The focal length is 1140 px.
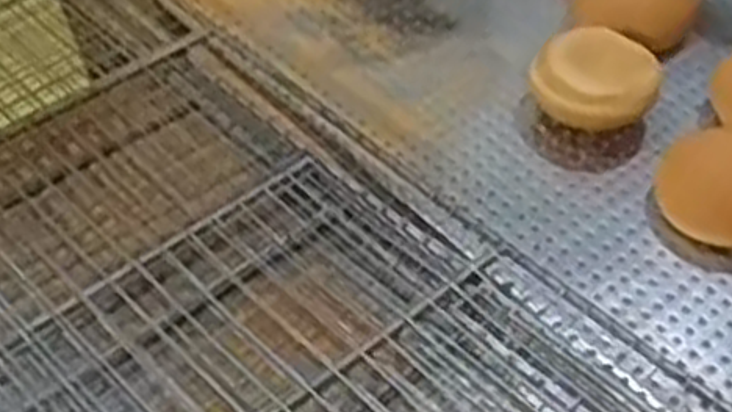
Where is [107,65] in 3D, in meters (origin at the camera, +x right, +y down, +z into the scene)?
(-0.195, -0.106, 0.880)

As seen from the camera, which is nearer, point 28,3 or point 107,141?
point 107,141

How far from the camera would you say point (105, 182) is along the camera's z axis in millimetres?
800

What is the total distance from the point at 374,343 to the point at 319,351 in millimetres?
33

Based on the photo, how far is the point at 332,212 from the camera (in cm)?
77.1

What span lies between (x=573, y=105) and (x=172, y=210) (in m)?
0.295

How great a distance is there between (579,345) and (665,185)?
169 millimetres

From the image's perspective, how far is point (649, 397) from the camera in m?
0.673

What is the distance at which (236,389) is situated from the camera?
2.202ft

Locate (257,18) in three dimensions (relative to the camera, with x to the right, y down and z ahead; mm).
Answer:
(-88, -153, 947)

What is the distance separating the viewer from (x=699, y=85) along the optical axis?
2.916 feet

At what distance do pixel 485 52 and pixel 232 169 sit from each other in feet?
0.813

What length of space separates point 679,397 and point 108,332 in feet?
1.134

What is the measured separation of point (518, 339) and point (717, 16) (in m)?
0.401

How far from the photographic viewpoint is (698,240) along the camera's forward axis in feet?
2.547

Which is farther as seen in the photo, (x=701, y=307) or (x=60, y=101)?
(x=60, y=101)

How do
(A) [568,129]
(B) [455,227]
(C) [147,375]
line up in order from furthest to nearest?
(A) [568,129]
(B) [455,227]
(C) [147,375]

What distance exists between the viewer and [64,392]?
67.1 cm

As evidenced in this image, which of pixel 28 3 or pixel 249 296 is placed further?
pixel 28 3

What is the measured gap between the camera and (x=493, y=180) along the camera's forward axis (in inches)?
32.37

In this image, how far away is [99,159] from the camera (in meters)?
0.812

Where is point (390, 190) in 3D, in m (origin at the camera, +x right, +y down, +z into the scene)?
(0.018, -0.011, 0.804)

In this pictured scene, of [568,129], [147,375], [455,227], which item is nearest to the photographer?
[147,375]
